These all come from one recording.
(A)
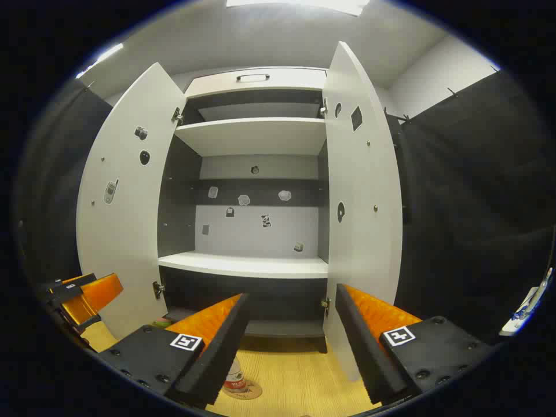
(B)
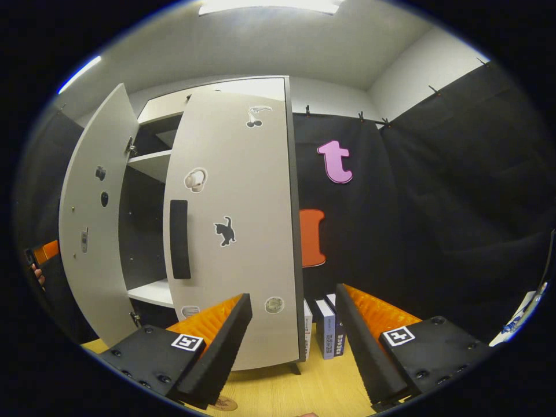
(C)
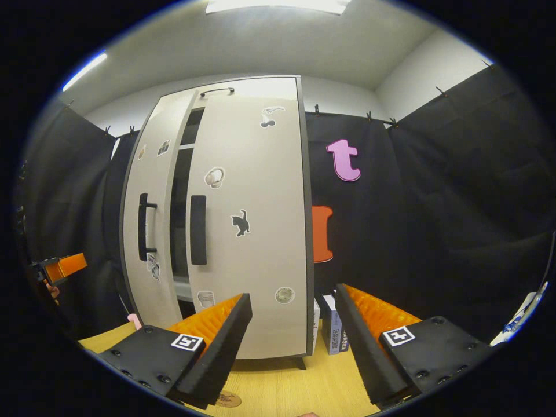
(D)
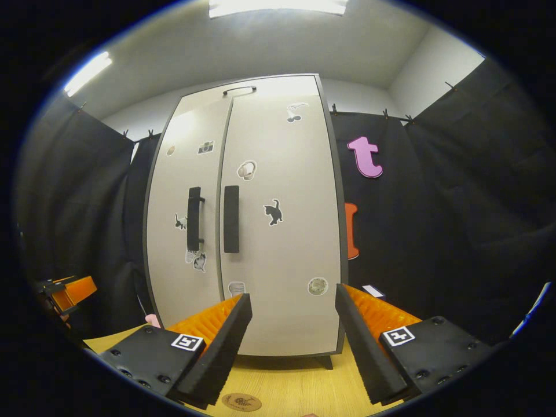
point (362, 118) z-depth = 99.7 cm
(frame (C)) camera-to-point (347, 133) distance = 100.1 cm
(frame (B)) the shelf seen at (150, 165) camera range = 48.5 cm
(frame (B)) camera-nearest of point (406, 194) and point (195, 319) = point (195, 319)
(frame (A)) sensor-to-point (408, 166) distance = 94.3 cm
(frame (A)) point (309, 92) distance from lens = 49.8 cm
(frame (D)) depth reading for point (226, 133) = 46.7 cm
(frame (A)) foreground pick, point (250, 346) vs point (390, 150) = point (390, 150)
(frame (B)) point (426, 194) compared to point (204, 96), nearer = point (204, 96)
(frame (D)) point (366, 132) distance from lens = 96.1 cm
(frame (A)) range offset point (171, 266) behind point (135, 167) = 10.3 cm
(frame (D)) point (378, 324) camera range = 7.2 cm
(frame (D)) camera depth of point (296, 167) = 41.3 cm
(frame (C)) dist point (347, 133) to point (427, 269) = 102.8 cm
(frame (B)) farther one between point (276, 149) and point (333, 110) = point (333, 110)
